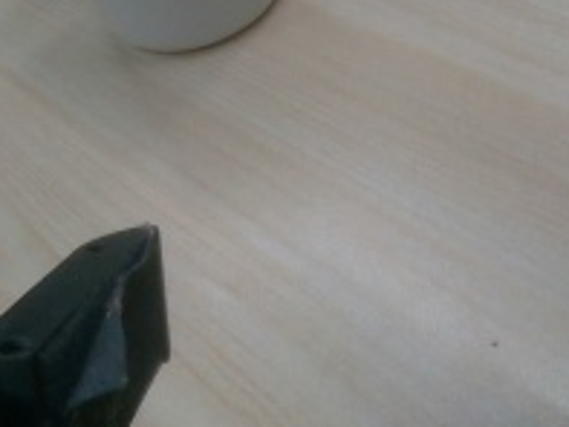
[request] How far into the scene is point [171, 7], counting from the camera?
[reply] 8.1 in.
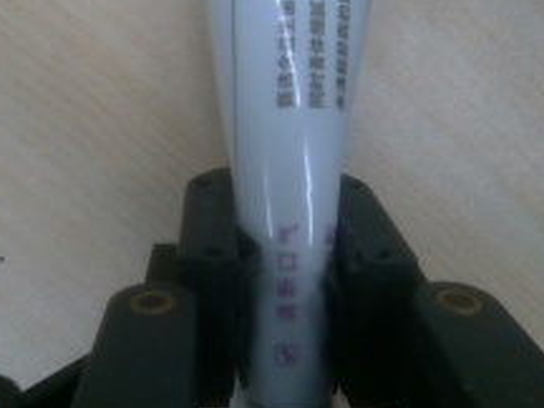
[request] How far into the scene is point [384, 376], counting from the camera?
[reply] 3.1 in.
